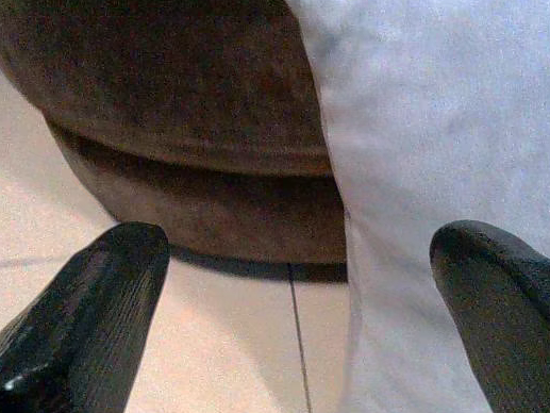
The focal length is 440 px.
<question>Taking depth into account, what's the distance between the point at (64, 61) and the point at (331, 29)? Give it in centimetres. Roughly is fine.</question>
<answer>24</answer>
<question>From the viewpoint of this shot, is the point at (331, 29) under 9.2 centimetres away?</question>
<answer>No.</answer>
<question>is the point at (386, 346) closer than 58 centimetres to the camera</question>
<answer>Yes.</answer>
<question>Camera distance of the point at (476, 169)? Give it in centimetres. Roughly is fine.</question>
<answer>17</answer>
